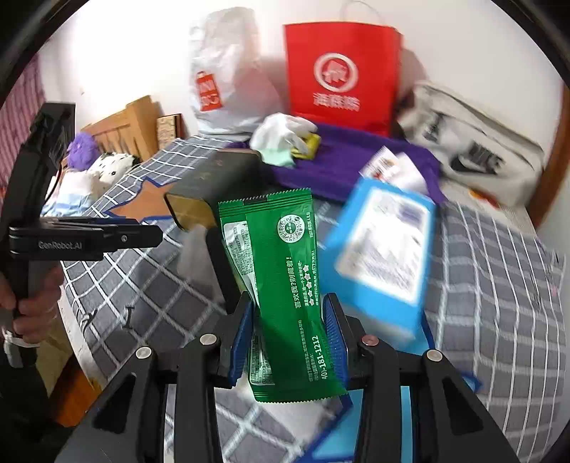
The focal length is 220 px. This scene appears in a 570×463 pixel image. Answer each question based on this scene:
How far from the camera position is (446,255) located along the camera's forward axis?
0.218 meters

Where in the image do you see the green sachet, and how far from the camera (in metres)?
(281, 281), 0.111 metres

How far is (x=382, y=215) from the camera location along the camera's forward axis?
0.184 metres

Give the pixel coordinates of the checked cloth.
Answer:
(499,285)

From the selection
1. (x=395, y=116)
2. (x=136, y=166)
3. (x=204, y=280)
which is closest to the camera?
(x=204, y=280)

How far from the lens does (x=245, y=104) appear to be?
0.405 meters

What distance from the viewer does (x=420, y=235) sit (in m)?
0.167

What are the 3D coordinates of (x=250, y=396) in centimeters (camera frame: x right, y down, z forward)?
(-3.1, 12.2, 14.0)

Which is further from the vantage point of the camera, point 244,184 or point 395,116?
point 395,116

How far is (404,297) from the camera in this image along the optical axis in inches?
5.25

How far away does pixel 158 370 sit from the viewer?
6.1 cm

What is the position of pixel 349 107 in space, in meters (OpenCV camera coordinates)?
(0.121, -0.273, 0.369)

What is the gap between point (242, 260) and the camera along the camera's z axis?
0.115 meters

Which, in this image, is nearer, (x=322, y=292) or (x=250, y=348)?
(x=250, y=348)

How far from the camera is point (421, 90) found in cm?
28.8

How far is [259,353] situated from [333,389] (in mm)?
46

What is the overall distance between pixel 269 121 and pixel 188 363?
38.8 cm

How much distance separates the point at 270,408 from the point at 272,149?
1.216 ft

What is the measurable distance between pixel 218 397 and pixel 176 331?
0.244 feet
